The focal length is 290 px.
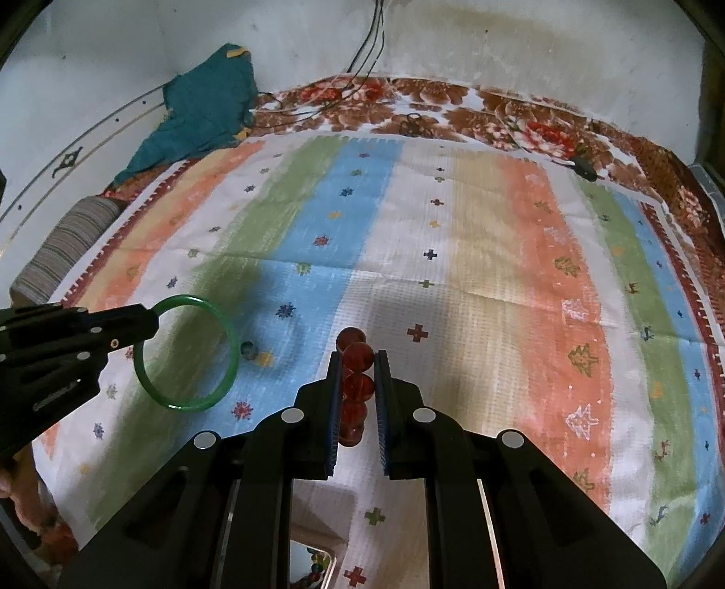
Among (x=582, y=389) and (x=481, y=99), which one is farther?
(x=481, y=99)

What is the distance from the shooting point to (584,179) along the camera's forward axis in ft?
1.472

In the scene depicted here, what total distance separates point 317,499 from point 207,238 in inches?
15.07

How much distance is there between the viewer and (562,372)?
0.747ft

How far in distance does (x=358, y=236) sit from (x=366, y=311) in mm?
119

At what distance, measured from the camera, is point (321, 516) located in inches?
6.85

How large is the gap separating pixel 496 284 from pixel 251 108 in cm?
88.5

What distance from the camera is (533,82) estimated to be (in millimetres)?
554

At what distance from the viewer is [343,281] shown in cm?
31.6

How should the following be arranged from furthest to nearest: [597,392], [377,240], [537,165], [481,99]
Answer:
1. [481,99]
2. [537,165]
3. [377,240]
4. [597,392]

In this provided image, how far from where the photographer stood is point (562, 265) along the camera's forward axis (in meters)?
0.309

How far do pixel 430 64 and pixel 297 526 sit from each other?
40.01 inches

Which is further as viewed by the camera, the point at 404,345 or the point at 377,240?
the point at 377,240

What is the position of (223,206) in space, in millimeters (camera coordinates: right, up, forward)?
(-244, 154, 442)

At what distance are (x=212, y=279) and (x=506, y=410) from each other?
0.366 meters

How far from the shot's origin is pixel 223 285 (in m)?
0.329

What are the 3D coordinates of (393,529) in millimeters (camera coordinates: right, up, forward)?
(23, -181, 163)

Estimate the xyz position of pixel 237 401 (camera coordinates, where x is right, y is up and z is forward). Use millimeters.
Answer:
(-119, -102, 240)

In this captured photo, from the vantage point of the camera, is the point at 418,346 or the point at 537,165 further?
the point at 537,165

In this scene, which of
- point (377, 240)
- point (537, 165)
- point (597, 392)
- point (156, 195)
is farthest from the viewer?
point (156, 195)

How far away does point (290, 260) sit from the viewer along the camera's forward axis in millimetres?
347

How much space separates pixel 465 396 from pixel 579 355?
0.144 meters

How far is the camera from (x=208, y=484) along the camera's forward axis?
48 mm
